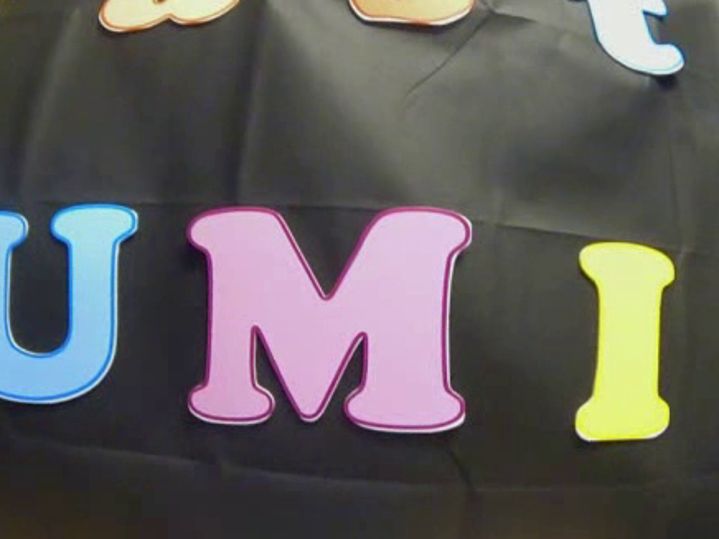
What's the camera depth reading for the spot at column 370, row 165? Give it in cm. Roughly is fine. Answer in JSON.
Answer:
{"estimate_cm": 71}
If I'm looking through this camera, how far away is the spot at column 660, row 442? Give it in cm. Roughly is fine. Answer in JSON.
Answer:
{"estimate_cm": 66}
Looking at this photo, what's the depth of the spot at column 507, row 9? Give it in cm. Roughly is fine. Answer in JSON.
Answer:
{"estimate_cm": 82}
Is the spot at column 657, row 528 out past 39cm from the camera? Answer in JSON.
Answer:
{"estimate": true}
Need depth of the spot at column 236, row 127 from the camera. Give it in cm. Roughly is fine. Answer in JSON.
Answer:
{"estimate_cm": 72}
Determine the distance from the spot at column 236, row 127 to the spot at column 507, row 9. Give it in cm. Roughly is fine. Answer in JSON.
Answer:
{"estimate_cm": 54}
